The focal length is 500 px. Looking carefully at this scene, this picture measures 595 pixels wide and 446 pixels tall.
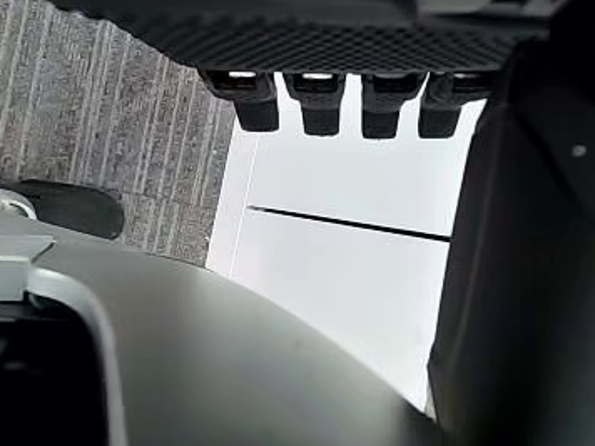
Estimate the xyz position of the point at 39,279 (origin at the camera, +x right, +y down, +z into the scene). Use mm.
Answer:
(-38, 9, 81)

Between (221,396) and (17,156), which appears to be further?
(17,156)

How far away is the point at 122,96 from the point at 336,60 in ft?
1.811

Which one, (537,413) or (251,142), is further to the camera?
(251,142)

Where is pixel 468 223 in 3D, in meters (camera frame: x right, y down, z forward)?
(0.022, 0.000, 0.061)

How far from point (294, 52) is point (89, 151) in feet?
1.794

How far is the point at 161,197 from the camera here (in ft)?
2.045

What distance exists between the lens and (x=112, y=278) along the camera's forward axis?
0.087 metres

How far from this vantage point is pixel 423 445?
0.183 ft

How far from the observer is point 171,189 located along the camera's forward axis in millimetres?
628

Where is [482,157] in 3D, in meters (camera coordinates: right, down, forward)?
(0.023, -0.008, 0.059)

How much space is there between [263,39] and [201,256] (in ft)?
1.919

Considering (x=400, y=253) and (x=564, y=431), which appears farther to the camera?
(x=400, y=253)

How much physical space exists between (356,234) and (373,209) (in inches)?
0.99

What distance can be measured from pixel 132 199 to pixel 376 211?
34.8 cm

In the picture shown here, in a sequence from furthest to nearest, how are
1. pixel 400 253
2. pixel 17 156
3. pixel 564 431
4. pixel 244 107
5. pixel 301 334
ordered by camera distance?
pixel 17 156 → pixel 400 253 → pixel 244 107 → pixel 301 334 → pixel 564 431

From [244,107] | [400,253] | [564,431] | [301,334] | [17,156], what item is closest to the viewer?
[564,431]

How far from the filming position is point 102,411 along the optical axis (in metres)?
0.066

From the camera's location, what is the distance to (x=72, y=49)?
56.7cm

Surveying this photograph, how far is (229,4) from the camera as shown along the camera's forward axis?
0.215 ft

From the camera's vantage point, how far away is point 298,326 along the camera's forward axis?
0.084 m

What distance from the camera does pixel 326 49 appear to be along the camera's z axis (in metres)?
0.086

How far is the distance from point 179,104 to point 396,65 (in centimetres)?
56.4
